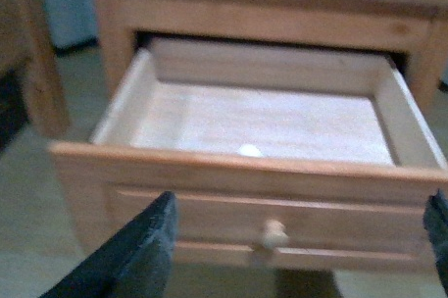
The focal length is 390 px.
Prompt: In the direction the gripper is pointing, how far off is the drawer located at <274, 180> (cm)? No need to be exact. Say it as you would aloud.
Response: Sixteen centimetres.

